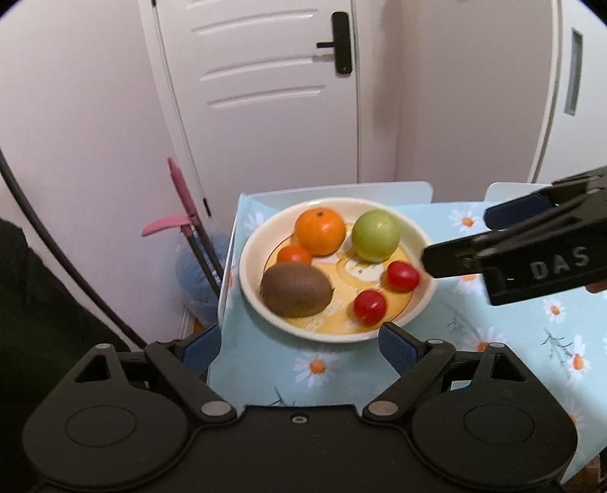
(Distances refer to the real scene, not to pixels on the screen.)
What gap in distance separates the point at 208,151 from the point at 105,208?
2.030ft

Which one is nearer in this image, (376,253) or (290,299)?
(290,299)

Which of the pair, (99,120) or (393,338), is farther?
(99,120)

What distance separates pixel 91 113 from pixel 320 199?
71.4 centimetres

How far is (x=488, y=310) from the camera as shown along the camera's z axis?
0.25 meters

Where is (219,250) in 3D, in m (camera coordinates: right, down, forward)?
(-0.261, -0.041, 0.891)

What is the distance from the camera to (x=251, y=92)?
0.98 meters

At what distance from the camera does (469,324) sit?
0.24 m

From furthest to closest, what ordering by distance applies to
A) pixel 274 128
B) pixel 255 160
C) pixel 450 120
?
pixel 255 160
pixel 274 128
pixel 450 120

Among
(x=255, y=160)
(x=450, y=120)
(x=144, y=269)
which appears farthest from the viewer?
(x=255, y=160)

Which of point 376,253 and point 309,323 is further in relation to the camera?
point 376,253

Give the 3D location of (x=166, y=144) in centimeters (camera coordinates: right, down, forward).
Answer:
(-56.5, -50.4, 102.8)

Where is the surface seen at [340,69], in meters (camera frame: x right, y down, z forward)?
(0.158, -0.758, 0.910)

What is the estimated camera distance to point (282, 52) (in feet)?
2.84

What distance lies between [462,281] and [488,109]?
518 millimetres

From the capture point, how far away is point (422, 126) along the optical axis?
87.7 cm

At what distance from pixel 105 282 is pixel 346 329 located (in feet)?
2.26

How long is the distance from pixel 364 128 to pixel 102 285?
1.14m

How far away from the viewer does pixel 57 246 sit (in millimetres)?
288

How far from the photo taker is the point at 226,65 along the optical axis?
885 mm

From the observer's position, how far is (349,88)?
0.98m

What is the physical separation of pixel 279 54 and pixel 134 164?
67.6cm

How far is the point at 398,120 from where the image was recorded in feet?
3.54
